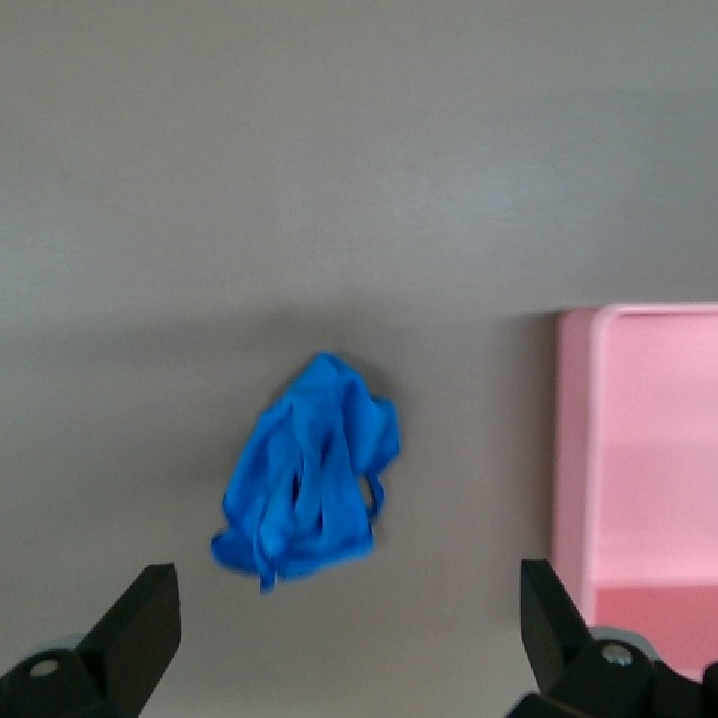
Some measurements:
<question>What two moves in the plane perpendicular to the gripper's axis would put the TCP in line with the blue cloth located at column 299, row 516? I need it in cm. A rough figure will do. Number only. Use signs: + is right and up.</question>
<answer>-5, -7</answer>
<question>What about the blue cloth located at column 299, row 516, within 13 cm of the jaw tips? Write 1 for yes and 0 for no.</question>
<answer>0</answer>
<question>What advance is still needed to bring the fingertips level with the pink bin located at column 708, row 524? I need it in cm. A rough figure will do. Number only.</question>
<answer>25</answer>
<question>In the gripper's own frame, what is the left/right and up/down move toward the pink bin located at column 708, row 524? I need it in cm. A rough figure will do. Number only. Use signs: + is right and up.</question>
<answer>+25, -9</answer>
